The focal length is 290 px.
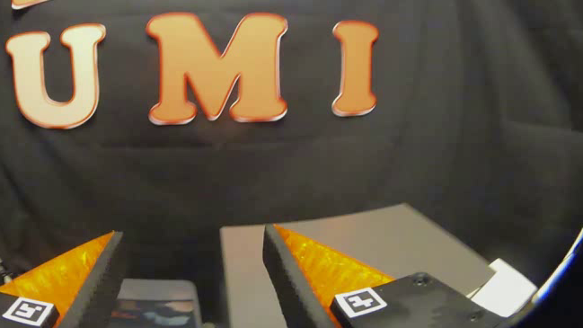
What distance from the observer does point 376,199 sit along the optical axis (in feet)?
3.397

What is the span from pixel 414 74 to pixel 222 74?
0.686m

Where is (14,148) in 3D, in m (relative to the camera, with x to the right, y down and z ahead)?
(-0.824, -0.008, 0.584)

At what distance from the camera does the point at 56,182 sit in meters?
0.671

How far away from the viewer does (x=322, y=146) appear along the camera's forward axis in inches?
34.88

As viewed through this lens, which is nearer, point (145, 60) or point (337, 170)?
point (145, 60)

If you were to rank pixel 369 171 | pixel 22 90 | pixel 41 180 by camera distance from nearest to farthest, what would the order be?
pixel 22 90 → pixel 41 180 → pixel 369 171

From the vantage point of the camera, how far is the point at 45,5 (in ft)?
1.510

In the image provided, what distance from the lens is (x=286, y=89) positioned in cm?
78.5

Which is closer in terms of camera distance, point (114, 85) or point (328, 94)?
point (114, 85)

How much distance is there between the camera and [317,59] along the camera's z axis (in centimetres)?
78.9

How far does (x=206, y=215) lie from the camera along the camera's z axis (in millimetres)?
848

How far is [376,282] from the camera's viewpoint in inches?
4.11

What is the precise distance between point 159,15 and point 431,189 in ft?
4.058

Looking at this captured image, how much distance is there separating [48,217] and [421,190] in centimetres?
139.2

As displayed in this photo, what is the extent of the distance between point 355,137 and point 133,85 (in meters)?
0.686

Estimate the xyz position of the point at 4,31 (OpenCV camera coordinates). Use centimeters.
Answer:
(-80.5, -42.1, 43.1)

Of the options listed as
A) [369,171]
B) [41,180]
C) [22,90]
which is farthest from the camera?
[369,171]

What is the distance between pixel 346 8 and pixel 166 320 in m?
1.070

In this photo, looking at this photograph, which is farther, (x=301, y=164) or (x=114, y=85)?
(x=301, y=164)

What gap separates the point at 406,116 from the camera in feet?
3.158

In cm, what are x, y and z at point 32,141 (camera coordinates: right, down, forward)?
(-74.7, -4.0, 60.1)

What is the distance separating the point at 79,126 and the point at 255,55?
547 millimetres
